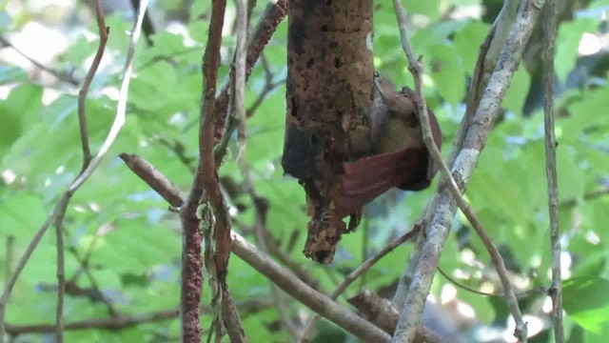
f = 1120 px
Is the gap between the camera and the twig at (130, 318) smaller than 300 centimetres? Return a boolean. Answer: true
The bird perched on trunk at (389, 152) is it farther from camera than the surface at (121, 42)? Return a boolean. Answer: false
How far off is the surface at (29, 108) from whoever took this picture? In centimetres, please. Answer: 118.0 centimetres
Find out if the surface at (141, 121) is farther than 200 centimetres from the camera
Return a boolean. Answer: false
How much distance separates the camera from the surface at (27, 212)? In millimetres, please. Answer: 1289 millimetres
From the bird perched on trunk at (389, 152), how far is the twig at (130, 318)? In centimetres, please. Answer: 62.1 centimetres
